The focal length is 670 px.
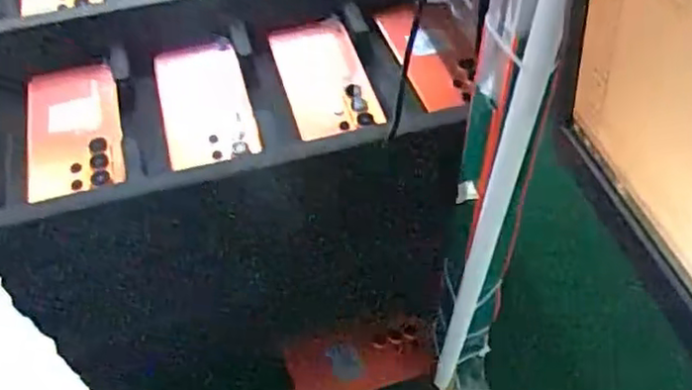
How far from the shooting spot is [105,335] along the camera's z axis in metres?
0.635

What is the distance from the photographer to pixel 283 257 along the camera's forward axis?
63.5 cm

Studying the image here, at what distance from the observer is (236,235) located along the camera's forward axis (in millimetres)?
610

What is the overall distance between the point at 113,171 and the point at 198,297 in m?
0.135

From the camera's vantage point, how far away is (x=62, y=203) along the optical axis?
562 millimetres

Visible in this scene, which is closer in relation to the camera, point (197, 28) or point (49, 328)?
point (49, 328)

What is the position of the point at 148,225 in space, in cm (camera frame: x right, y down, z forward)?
(-16.8, 2.6, 58.7)

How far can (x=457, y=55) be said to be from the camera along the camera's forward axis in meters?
0.703

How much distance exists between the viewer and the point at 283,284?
2.145 ft

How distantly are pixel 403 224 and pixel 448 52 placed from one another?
18.7 cm

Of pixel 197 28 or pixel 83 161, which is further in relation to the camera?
pixel 197 28

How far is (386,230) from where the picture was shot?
680 mm

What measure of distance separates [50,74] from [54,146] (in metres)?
0.099

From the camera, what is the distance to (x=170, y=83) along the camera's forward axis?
2.300 feet

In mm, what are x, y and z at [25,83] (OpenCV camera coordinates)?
(-302, -104, 666)

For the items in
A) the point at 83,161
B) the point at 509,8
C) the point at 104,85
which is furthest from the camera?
the point at 104,85

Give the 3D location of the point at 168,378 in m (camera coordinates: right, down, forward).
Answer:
(-0.178, 0.185, 0.680)

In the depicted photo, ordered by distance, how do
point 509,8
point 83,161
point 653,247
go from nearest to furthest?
point 653,247 < point 509,8 < point 83,161

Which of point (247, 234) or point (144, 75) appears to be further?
point (144, 75)

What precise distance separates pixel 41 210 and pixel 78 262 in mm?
57

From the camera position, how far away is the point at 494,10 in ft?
1.560

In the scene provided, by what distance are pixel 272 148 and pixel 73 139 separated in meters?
0.183
